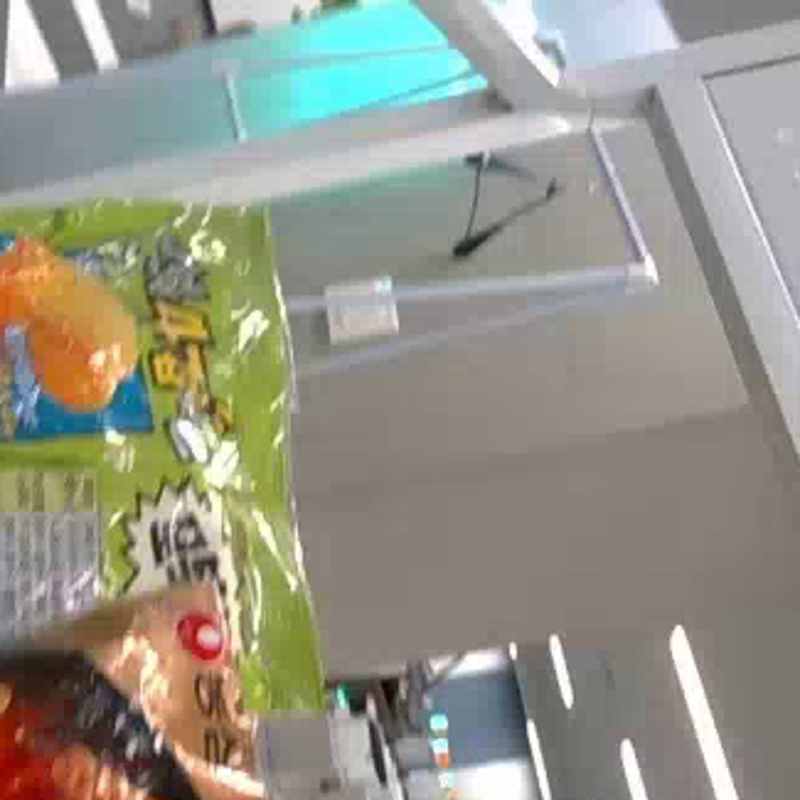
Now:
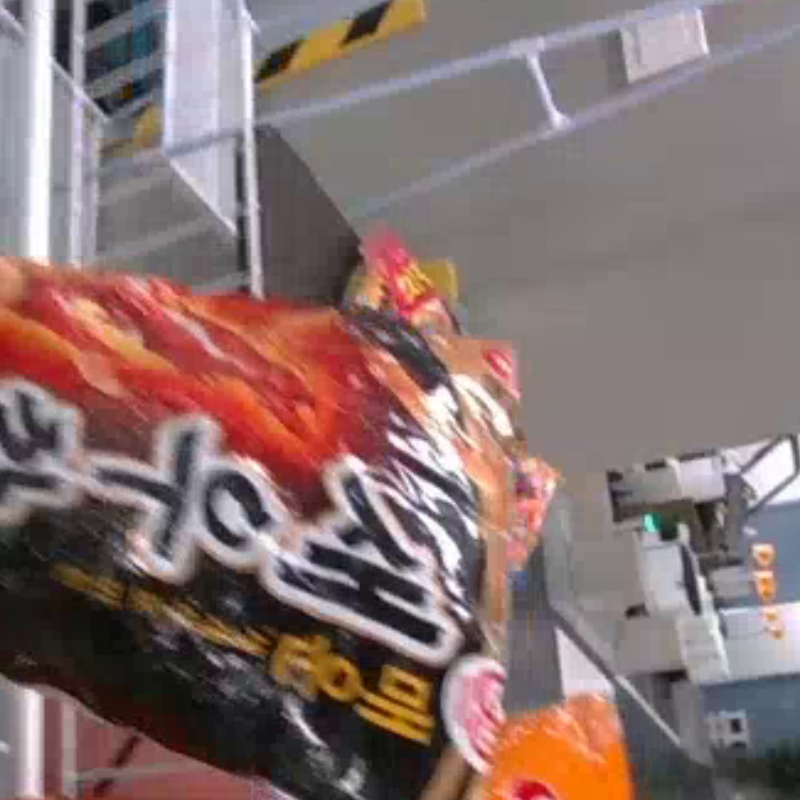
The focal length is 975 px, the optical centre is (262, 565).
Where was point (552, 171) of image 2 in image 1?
hidden
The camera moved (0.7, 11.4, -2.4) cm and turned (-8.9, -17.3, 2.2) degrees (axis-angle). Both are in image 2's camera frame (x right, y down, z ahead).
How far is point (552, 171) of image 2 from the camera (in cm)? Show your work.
In image 1: hidden, so can't triangulate
Estimated depth ≈ 150.1 cm
